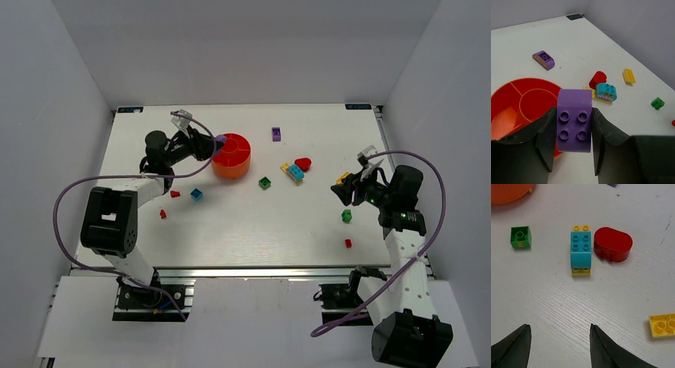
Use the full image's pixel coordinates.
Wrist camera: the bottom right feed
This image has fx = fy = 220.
Operator: is the green brick seen at (520, 237) more right than the gripper fingers
A. No B. Yes
Robot: A
Operator: how far do the fingers have to go forward to get to the yellow plate seen at (673, 324)
A. 67 mm B. 101 mm C. 45 mm
Robot: B
Operator: how far do the fingers have to go forward to get to the red rounded brick seen at (613, 244)
A. 32 mm B. 215 mm C. 114 mm D. 61 mm
Robot: B
Operator: Check whether the red rounded brick seen at (613, 244) lies right of the TCP.
A. No B. Yes
Robot: B
Operator: How far must the arm move sideways so the gripper is aligned with the yellow plate seen at (673, 324)?
A. right 159 mm B. left 159 mm
Robot: A
Operator: Forward gap along the gripper's axis between gripper tips and the green brick seen at (520, 237)?
A. 246 mm B. 503 mm C. 120 mm
Robot: A
